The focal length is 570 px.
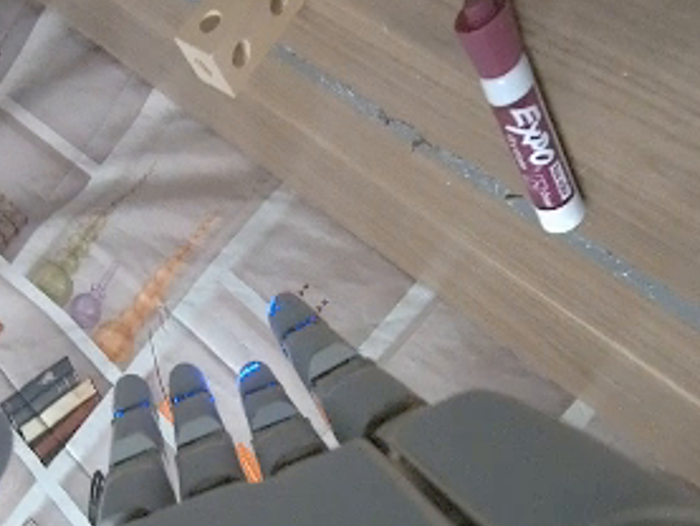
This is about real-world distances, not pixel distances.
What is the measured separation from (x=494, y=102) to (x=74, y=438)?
527 mm

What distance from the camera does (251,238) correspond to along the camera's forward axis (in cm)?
61.3

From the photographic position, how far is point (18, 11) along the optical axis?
0.75 m

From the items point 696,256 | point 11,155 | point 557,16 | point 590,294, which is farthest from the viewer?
point 11,155

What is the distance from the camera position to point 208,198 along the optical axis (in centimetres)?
63.0

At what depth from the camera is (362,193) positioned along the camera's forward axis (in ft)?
1.63

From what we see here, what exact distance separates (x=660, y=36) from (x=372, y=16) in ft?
0.40

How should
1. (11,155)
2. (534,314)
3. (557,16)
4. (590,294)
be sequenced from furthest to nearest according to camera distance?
(11,155) > (534,314) > (590,294) > (557,16)

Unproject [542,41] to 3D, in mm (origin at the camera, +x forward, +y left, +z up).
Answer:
(236, -63, 70)

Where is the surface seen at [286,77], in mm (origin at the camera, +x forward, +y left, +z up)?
(402, 46, 114)

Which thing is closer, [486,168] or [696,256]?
[696,256]

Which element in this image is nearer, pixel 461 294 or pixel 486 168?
pixel 486 168

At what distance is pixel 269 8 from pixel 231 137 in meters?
0.35

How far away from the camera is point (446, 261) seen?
1.625 ft

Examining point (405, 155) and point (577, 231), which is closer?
point (577, 231)

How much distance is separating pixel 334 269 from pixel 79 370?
0.993 feet

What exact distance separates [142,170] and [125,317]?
0.17 m

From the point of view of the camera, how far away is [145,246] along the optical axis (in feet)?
2.02

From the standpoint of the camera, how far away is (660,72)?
0.712 ft

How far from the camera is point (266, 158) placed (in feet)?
1.97

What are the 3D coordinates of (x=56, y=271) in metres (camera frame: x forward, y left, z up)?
(0.617, 0.346, -0.006)

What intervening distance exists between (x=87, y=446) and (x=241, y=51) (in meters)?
0.45

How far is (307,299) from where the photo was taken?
1.943 feet
